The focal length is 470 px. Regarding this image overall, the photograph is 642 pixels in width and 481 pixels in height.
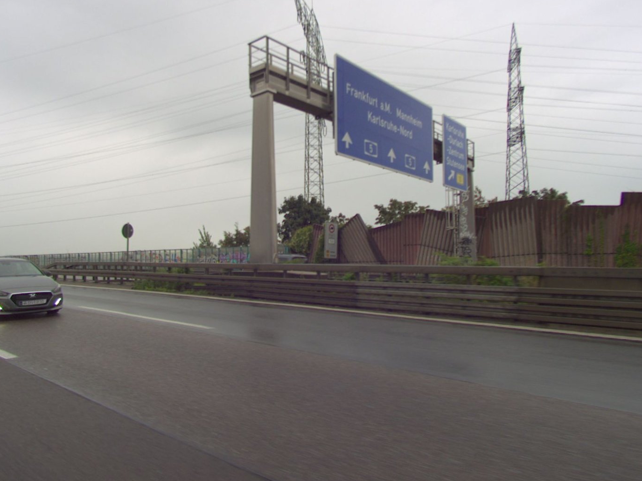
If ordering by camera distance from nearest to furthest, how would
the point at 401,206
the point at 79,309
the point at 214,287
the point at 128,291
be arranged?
the point at 79,309 → the point at 214,287 → the point at 128,291 → the point at 401,206

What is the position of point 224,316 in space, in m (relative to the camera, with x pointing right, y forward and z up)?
(-2.32, 10.96, -1.76)

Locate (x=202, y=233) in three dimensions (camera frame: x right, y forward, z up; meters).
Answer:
(-15.39, 59.35, 0.89)

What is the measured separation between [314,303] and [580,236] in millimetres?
22169

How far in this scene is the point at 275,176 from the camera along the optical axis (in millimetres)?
16585

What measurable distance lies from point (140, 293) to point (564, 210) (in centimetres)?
2489

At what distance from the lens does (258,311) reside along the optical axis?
38.7ft

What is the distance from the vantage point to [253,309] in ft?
40.1

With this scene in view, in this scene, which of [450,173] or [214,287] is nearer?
[214,287]

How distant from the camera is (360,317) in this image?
462 inches

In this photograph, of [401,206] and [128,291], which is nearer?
[128,291]

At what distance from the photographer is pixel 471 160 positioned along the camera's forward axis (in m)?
32.1

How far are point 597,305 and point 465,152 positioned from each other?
22.7 metres

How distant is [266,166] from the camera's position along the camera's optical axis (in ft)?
54.1

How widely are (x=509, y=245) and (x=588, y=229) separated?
439 cm

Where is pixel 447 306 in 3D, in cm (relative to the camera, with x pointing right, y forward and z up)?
(285, 1086, -146)

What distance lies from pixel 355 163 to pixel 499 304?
38.0 feet

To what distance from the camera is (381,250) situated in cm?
3743

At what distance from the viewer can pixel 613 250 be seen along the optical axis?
91.4 feet

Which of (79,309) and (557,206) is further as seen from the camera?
(557,206)

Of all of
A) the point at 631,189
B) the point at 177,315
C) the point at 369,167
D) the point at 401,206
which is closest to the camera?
the point at 177,315

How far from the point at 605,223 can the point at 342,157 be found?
17.7 metres

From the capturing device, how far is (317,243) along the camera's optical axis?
127ft
